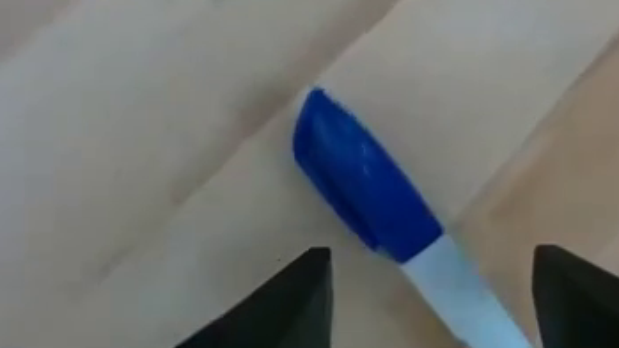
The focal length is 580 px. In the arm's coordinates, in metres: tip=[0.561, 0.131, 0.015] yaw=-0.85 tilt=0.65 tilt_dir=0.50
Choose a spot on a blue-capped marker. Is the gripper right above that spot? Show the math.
Blue-capped marker: at (421, 272)
Going straight down, the gripper lands at: (434, 283)
Gap right in the image ≈ -0.004 m
Gap up in the image ≈ 0.002 m
Image right, in the arm's axes = (cos(yaw), sin(yaw)) = (cos(-0.85), sin(-0.85)) = (0.660, -0.751)
Image up, in the arm's axes = (-sin(yaw), cos(yaw)) = (0.751, 0.660)
Move = gap right × image right + gap up × image up = -0.004 × (0.660, -0.751) + 0.002 × (0.751, 0.660) = (-0.001, 0.004) m
New position = tip + move = (0.561, 0.131) + (-0.001, 0.004) = (0.560, 0.135) m
Distance to move = √((-0.001)² + 0.004²) = 0.004 m
Lined up (within 0.02 m)? 0.004 < 0.02, so yes
